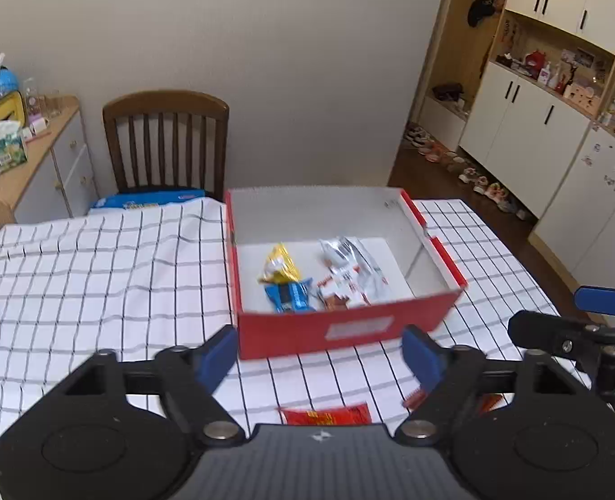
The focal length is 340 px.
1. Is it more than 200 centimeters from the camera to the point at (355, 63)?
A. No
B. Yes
A
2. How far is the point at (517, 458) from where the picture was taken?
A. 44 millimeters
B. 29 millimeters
A
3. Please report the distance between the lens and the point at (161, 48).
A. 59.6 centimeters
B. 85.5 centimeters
B
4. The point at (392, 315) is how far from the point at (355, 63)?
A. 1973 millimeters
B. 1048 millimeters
B
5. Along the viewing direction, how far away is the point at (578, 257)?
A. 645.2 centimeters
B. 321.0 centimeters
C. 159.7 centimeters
C
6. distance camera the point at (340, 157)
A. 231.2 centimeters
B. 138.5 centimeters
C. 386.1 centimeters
B
